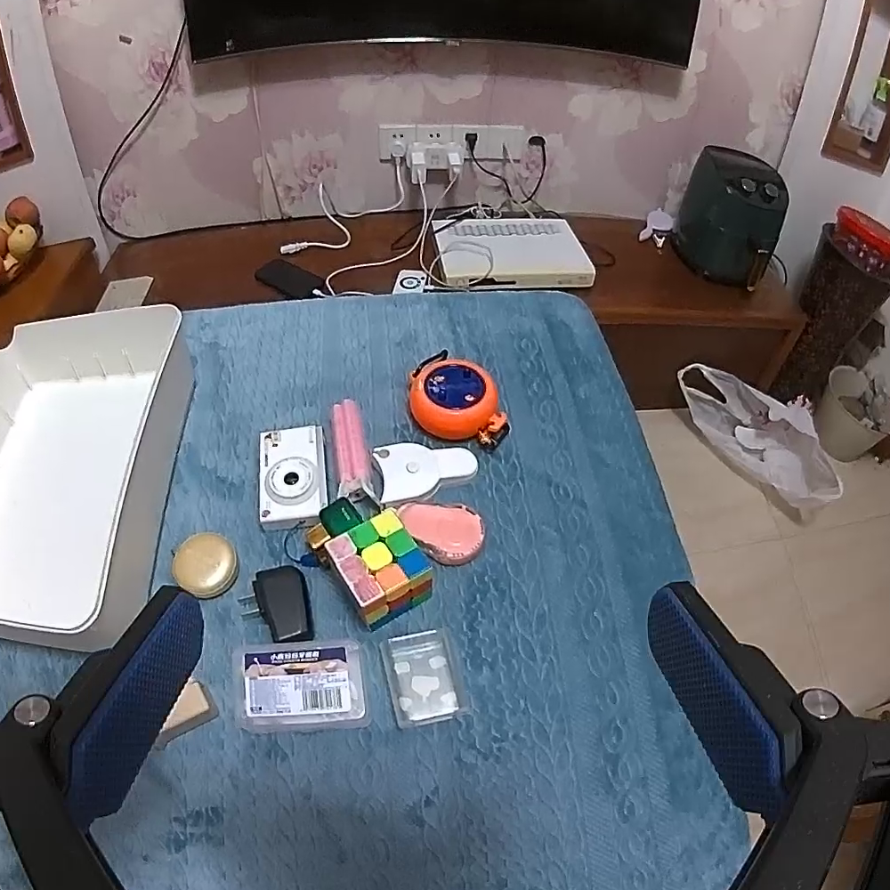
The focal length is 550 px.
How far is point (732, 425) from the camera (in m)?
1.267
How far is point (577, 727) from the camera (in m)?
0.329
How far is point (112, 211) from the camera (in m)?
1.160
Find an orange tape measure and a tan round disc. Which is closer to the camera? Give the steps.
Orange tape measure: pixel (451, 392), depth ≈ 46.9 cm
Tan round disc: pixel (204, 564), depth ≈ 38.5 cm
Compare the depths: 38.5 < 46.9
Answer: tan round disc
